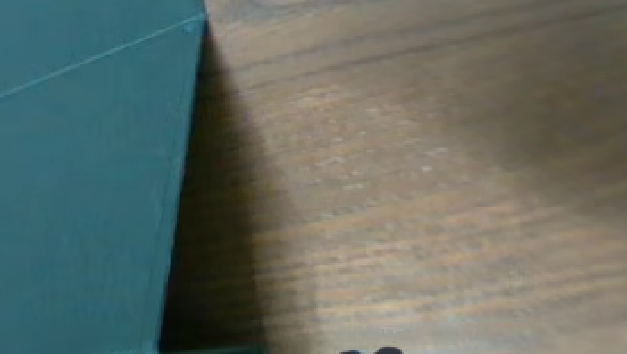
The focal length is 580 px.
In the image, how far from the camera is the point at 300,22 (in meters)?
0.287

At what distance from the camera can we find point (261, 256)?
26.9 centimetres

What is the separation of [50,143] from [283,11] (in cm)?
13.0

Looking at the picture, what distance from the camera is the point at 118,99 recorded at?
0.289 m

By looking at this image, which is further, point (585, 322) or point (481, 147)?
point (481, 147)

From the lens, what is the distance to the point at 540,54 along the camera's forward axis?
0.799 ft

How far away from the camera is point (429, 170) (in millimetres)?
250

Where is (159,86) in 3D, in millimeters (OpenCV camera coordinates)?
(-72, -42, 280)

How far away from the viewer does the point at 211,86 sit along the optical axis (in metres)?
0.297

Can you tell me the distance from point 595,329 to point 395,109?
124mm

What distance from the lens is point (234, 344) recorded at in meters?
0.265

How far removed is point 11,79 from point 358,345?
24.8cm

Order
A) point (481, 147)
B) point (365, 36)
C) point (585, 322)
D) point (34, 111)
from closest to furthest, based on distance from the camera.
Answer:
point (585, 322)
point (481, 147)
point (365, 36)
point (34, 111)

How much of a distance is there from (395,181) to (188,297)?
0.367 ft

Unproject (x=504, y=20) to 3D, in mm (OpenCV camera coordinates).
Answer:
(85, -69, 252)

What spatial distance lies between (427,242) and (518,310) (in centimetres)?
4.6

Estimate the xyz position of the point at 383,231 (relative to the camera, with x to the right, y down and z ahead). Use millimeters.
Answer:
(31, 24, 252)

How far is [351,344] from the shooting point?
247 mm

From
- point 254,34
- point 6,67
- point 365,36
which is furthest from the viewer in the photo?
point 6,67

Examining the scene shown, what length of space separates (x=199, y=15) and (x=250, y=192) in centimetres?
10.0

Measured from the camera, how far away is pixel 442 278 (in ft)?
0.784

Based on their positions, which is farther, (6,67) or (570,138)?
(6,67)

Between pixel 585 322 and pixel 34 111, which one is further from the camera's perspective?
pixel 34 111
